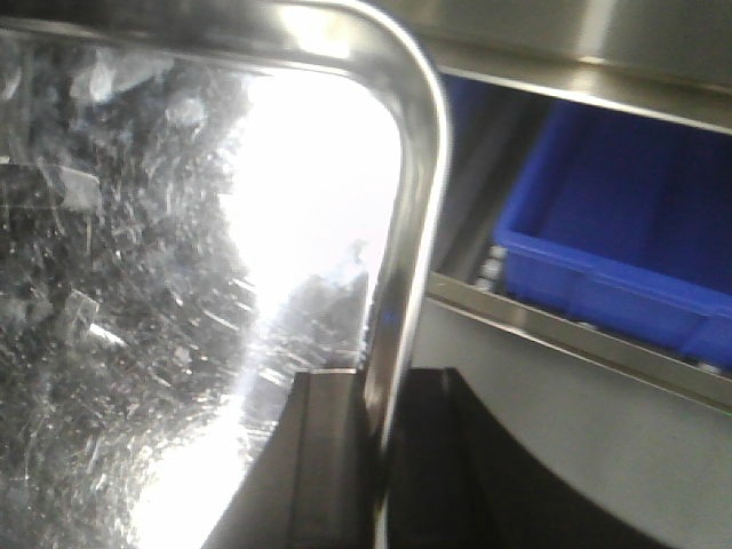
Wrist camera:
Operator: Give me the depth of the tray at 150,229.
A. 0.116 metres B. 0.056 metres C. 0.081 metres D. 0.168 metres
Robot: D. 0.168 metres
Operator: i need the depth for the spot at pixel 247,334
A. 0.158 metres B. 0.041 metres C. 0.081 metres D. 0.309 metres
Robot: A. 0.158 metres
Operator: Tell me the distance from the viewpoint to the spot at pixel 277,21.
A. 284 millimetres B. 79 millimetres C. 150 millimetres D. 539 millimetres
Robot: C. 150 millimetres
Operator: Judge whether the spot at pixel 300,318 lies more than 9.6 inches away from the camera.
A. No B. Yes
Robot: A. No
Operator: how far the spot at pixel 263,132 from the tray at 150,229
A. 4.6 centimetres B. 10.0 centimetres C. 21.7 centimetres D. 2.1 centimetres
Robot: A. 4.6 centimetres
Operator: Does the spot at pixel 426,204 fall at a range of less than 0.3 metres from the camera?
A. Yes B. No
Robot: A. Yes
